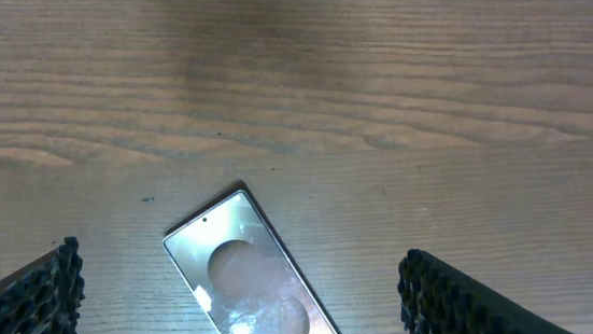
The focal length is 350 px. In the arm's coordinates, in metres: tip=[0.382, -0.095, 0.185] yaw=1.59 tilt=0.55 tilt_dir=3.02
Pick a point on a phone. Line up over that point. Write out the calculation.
Phone: at (225, 249)
Spot straight below the gripper: (230, 209)
Error right in the picture ≈ -0.004 m
Error up in the picture ≈ -0.032 m
Picture right, in the arm's axes = (cos(yaw), sin(yaw)) = (cos(1.59), sin(1.59)) = (-0.019, 1.000)
Picture up, in the arm's axes = (-sin(yaw), cos(yaw)) = (-1.000, -0.019)
Move = error right × picture right + error up × picture up = -0.004 × (-0.019, 1.000) + (-0.032) × (-1.000, -0.019) = (0.032, -0.003) m
Target = tip + move = (0.382, -0.095) + (0.032, -0.003) = (0.414, -0.098) m
Length of the move = √(0.032² + (-0.003)²) = 0.032 m
Lined up already (within 0.02 m)? 0.032 ≥ 0.02, so no
